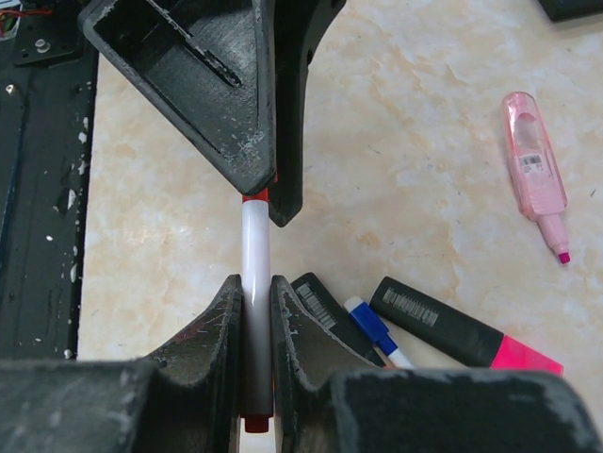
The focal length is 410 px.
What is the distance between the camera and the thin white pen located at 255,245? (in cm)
13.3
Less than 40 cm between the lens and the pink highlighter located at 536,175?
Yes.
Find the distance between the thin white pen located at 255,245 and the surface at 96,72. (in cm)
34.0
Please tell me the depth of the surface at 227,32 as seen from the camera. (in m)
0.135
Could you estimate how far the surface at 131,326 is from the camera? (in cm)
26.9
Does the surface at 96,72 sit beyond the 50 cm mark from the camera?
No.
